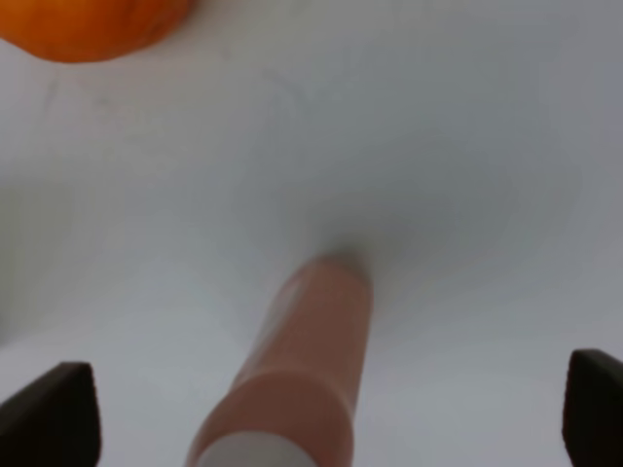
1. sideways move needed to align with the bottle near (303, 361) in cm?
0.6 centimetres left or so.
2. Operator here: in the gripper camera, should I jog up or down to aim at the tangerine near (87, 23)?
Nudge it up.
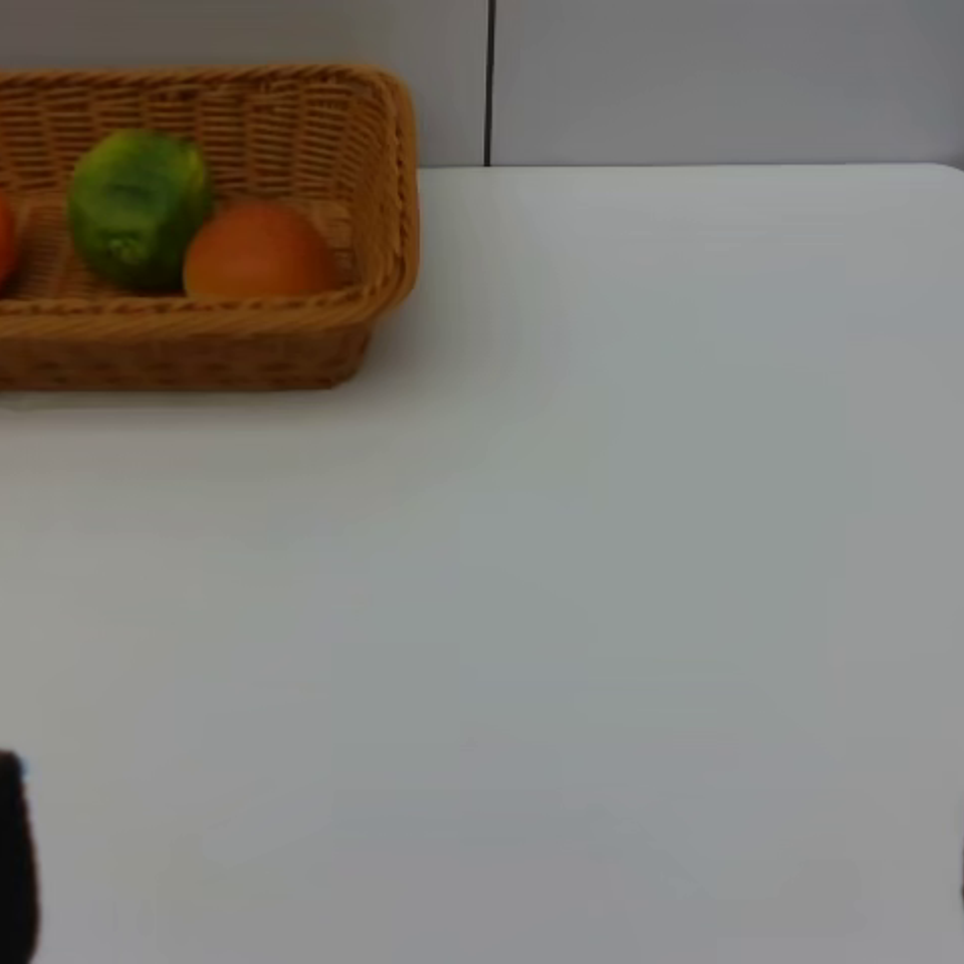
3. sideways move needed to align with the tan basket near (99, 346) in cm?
15.4 centimetres left or so.
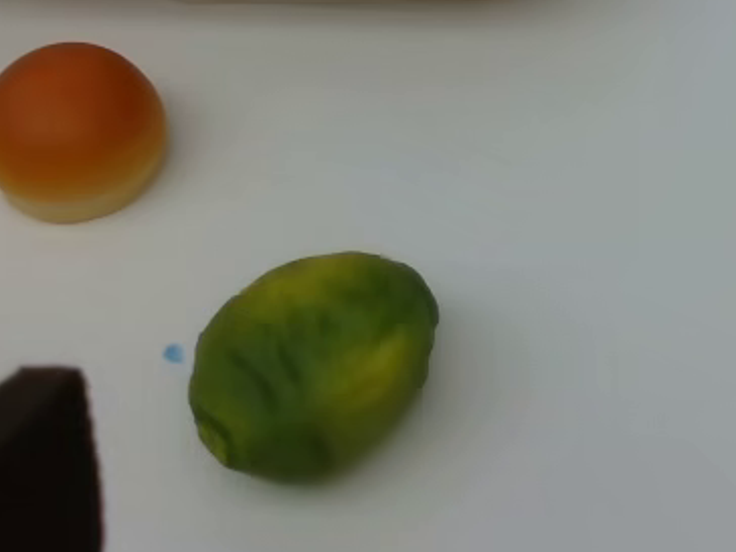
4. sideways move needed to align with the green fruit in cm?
6.1 centimetres left or so.
